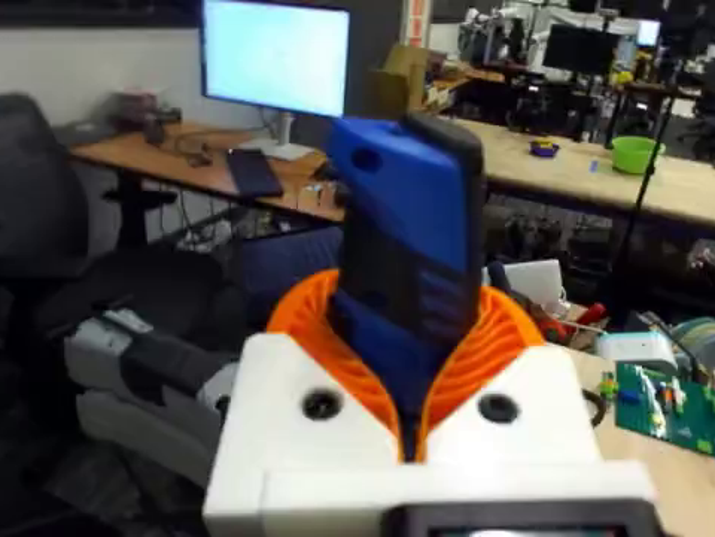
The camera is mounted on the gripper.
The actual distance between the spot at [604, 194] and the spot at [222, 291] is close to one hundred forty-eight centimetres.
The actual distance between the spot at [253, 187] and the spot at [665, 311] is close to one hundred sixty-four centimetres.
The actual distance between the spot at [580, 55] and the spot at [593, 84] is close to twenty-eight centimetres.
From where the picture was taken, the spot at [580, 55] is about four hundred fifty-two centimetres away.
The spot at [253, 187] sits one hundred seventy-four centimetres from the camera.
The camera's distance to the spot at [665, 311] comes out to two hundred eight centimetres.
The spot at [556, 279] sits one hundred fourteen centimetres from the camera.
